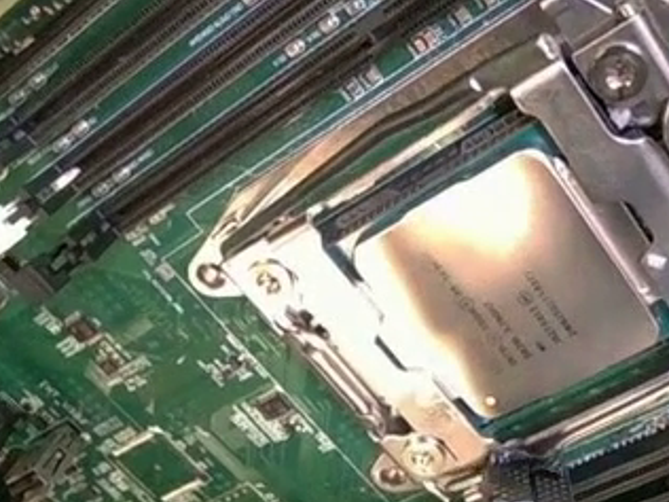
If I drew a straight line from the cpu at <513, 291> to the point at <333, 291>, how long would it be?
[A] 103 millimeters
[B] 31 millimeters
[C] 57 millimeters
B
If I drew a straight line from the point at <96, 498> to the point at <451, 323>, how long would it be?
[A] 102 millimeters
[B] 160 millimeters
A
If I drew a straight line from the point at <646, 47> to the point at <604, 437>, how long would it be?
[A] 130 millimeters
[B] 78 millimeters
B
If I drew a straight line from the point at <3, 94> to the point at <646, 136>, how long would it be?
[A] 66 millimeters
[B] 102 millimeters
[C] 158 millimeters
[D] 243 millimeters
B
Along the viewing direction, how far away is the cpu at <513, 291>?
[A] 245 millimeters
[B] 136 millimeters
B
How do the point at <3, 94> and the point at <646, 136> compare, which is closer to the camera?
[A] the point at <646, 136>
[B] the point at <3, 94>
A
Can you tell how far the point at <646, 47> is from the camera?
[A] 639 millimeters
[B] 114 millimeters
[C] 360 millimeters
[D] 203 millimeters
B
